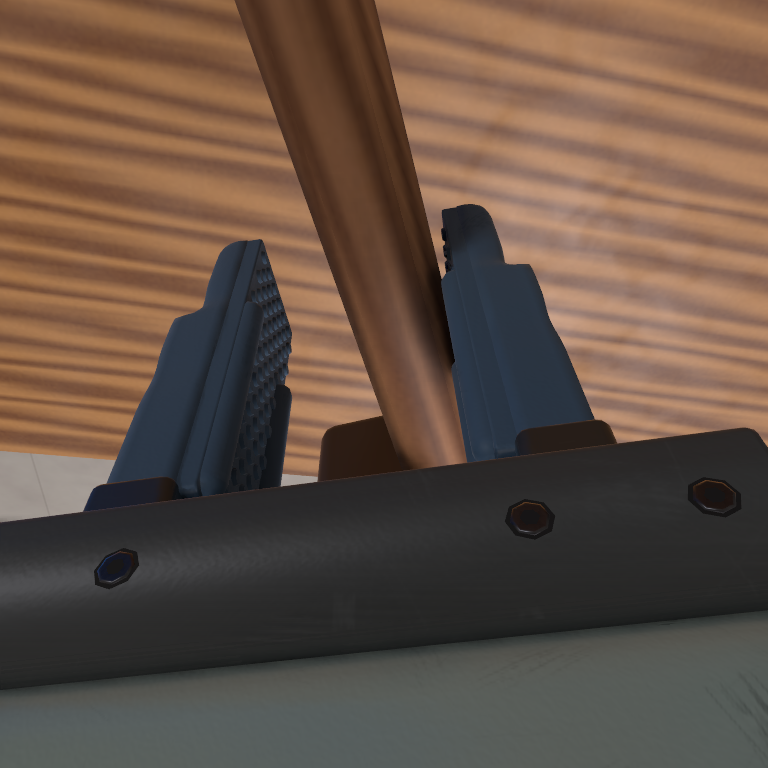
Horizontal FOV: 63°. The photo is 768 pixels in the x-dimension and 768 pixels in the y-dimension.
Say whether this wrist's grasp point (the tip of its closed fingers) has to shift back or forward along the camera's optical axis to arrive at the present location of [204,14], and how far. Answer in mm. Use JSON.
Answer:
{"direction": "forward", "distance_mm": 99}

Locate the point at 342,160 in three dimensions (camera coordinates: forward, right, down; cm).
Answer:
(10.5, -0.7, -3.8)

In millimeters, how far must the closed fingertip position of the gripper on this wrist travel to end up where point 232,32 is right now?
167

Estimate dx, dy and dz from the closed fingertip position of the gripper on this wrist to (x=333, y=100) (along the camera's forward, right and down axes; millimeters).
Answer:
(-52, -3, -19)

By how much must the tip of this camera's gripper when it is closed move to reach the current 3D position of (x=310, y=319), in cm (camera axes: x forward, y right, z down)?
(19.7, -3.6, -1.0)

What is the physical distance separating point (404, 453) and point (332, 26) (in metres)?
0.092

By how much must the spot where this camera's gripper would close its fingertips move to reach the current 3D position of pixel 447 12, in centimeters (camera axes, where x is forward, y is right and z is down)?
(10.1, 3.1, -12.5)

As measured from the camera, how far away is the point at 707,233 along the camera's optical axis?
0.320 meters

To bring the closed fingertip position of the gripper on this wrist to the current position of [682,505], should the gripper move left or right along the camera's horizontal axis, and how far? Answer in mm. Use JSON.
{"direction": "right", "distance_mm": 34}

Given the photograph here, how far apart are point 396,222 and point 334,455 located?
0.076m

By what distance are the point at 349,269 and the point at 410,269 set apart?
1.2 cm

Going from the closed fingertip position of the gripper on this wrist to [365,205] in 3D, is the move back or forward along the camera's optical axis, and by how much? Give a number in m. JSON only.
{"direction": "back", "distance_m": 0.041}

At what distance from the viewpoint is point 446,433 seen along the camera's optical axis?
143 millimetres

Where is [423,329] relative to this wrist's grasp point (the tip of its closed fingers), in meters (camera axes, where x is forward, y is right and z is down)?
(-0.024, 0.013, 0.015)

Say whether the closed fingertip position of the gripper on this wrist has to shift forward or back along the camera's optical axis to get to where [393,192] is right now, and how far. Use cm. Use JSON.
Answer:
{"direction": "back", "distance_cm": 4.1}

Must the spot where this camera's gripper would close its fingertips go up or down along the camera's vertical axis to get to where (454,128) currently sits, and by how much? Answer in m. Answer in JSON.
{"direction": "up", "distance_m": 0.090}

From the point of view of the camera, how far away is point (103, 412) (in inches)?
15.31

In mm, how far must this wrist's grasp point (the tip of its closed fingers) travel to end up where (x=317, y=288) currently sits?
188

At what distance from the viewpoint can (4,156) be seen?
0.934 ft

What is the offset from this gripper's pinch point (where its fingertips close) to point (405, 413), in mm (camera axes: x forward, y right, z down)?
(-11, 10, 33)
